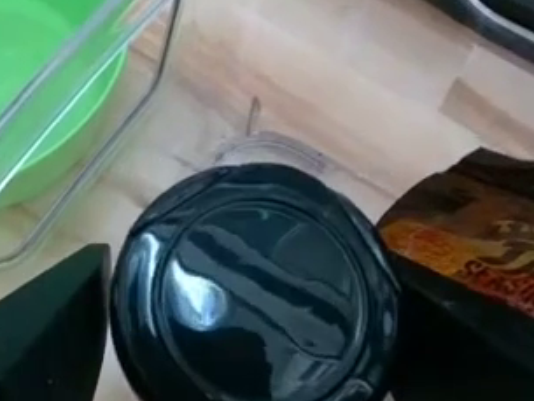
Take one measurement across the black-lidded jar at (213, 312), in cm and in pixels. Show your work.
True size ~ 4.2 cm
Edges: (111, 312), (398, 312)
Size in the image = 398 - 111 = 287 px
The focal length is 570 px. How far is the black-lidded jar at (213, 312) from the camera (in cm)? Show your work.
Distance from the camera = focal length * true size / size in the image = 570 * 4.2 / 287 = 8.3 cm
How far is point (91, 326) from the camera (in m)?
0.089
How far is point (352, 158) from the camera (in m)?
0.217
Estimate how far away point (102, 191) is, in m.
0.206
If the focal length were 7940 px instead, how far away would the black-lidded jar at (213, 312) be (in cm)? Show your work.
Distance from the camera = focal length * true size / size in the image = 7940 * 4.2 / 287 = 116.2 cm
